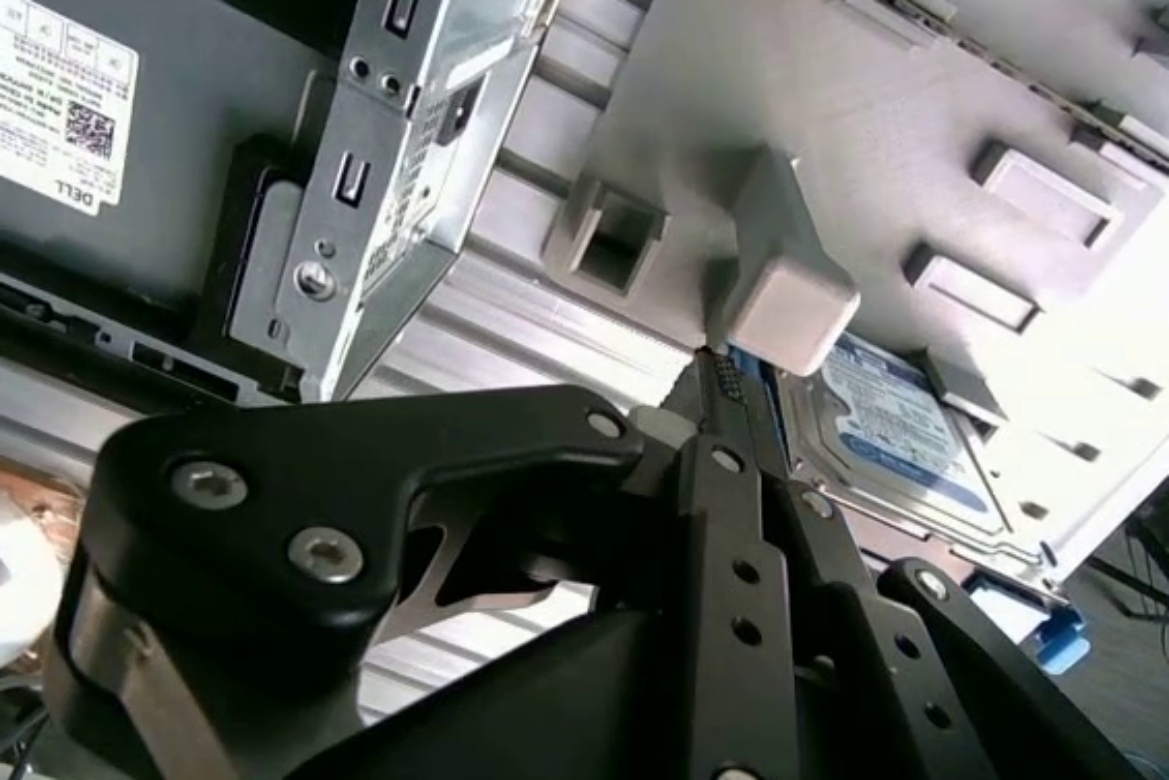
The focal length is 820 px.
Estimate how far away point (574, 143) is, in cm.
33.1
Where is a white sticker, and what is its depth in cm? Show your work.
Pixel: (67, 77)
Edge pixels: (69, 21), (69, 205)
Apparent size = 205 - 21 = 184 px
Actual size ≈ 4.1 cm
Depth = focal length * actual size / apparent size = 820 * 4.1 / 184 = 18.3 cm
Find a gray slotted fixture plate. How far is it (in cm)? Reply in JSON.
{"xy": [747, 58], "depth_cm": 30.7}
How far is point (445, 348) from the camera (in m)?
0.381
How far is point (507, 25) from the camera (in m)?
0.225
